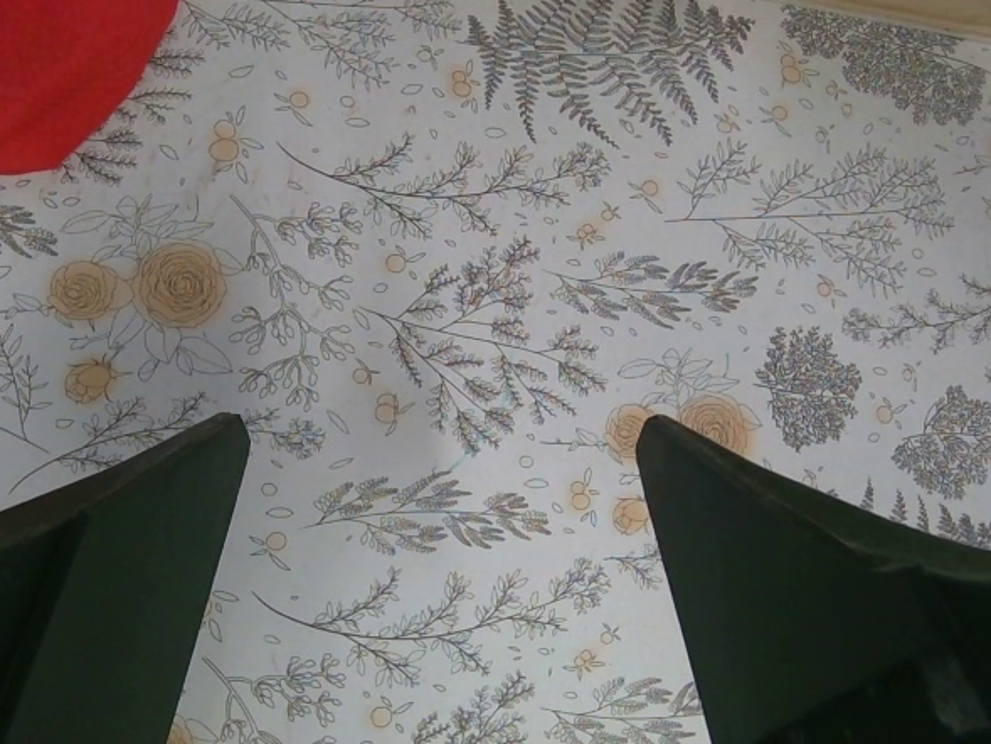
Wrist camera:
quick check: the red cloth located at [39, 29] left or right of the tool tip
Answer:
Left.
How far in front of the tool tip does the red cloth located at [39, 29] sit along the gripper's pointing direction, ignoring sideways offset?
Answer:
About 7.4 inches.
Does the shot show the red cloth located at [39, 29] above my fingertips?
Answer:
Yes.
